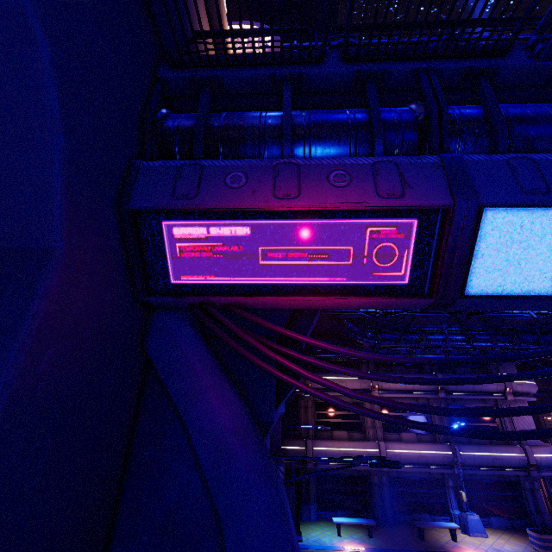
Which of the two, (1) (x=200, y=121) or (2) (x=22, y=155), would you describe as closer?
(2) (x=22, y=155)

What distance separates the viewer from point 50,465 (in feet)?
9.61

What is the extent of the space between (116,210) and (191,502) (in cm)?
441

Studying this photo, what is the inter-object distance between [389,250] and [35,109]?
186 inches

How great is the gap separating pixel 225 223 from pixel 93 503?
410 cm

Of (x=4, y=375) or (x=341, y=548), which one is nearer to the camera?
(x=4, y=375)

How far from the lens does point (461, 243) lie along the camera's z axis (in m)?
4.00

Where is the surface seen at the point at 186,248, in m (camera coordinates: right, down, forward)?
(-1.39, -0.42, 4.31)

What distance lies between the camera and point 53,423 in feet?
9.71

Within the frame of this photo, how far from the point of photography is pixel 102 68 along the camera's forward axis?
3.73 metres

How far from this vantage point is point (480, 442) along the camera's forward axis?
65.2 ft

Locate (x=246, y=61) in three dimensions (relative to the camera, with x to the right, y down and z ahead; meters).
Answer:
(-0.55, -3.96, 5.10)

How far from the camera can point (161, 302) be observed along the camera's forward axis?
4.68m

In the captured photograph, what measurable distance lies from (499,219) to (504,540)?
22.9 m

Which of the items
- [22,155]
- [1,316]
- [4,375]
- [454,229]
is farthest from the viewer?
[454,229]

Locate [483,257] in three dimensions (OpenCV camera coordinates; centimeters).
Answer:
(311, -28, 414)

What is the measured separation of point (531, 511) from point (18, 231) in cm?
2938

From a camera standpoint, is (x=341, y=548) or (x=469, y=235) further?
(x=341, y=548)

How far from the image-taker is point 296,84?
5.18 m

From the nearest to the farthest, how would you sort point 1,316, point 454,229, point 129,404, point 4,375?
point 4,375, point 1,316, point 454,229, point 129,404

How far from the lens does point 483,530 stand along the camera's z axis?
16.7 m

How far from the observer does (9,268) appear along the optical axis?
9.81ft

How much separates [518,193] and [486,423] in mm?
24202
